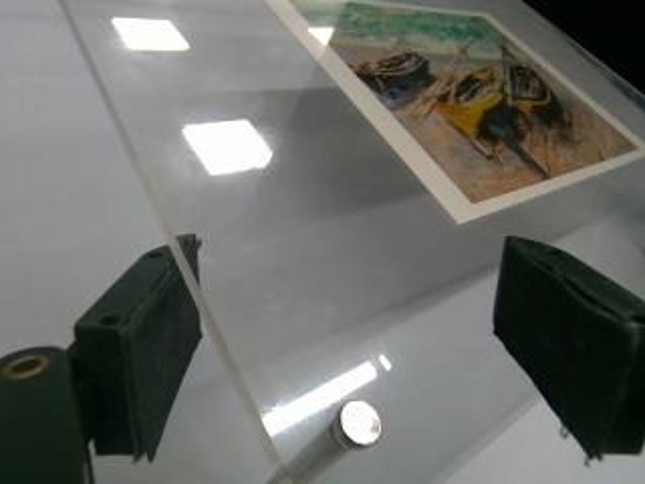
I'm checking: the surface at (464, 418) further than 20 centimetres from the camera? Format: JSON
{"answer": false}
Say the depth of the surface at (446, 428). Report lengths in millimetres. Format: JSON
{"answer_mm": 159}
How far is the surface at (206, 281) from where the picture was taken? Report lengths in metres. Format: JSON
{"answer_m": 0.146}
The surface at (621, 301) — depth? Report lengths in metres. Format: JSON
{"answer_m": 0.074}
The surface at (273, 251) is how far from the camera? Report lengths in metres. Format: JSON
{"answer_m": 0.169}
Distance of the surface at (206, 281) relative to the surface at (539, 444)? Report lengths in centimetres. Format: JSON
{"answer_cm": 14.3}
